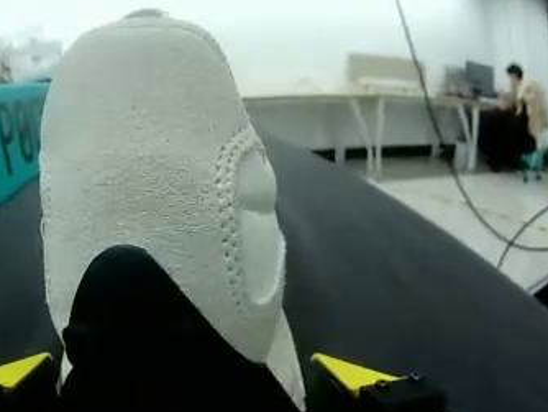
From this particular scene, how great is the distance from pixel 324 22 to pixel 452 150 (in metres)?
2.040

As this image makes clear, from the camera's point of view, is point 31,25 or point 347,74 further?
point 347,74

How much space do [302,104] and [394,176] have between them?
1066 millimetres

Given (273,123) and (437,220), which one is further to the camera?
(273,123)

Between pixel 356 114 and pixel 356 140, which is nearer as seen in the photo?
pixel 356 114

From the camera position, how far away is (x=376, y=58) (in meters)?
3.230

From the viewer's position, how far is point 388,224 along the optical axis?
0.262 meters

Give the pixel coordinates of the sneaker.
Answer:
(150,158)

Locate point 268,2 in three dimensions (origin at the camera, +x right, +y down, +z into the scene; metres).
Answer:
(0.058, -1.860, 2.814)

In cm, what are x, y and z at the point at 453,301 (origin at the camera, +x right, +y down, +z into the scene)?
(10.1, 4.7, 16.6)

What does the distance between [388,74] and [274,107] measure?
1293 millimetres

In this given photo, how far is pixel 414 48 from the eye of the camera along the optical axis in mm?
3331

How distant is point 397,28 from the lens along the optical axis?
3.221 metres

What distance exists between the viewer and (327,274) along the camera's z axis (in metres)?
0.193

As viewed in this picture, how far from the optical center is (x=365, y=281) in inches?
7.34

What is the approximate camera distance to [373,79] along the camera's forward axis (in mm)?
3260

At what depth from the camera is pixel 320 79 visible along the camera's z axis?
10.301 ft

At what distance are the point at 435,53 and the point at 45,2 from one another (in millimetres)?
4026
